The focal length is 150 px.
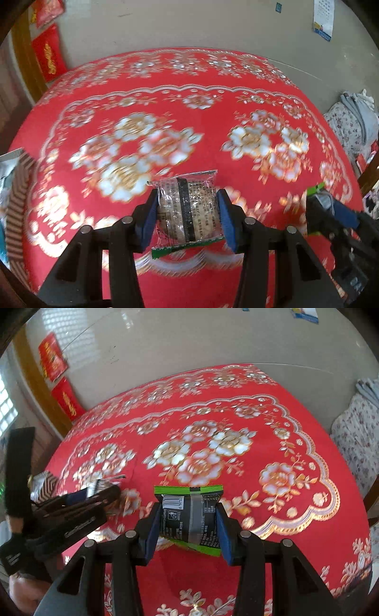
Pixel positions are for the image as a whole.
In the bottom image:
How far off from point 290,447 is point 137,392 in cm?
51.8

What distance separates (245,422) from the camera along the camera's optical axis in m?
0.22

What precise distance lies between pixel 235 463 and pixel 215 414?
122 mm

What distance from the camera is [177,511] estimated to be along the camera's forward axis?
0.343 feet

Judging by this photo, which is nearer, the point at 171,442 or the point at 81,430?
the point at 171,442

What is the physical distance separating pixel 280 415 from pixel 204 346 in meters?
0.42

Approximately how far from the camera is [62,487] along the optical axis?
0.25 m

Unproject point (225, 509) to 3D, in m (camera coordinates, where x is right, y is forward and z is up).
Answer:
(0.041, 0.148, -0.044)

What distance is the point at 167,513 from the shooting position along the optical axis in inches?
4.10

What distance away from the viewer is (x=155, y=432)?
26.9cm

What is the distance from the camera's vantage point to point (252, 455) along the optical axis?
0.590ft

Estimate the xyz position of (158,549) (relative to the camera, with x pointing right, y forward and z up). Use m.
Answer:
(-0.031, 0.138, -0.088)

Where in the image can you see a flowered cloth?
(355, 440)

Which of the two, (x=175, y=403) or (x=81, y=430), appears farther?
(x=81, y=430)

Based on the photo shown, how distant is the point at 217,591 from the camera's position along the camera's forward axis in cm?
9.8

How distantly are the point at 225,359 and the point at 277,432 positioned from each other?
0.45 m

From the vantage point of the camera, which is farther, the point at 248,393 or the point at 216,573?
the point at 248,393

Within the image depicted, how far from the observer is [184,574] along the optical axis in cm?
11.6
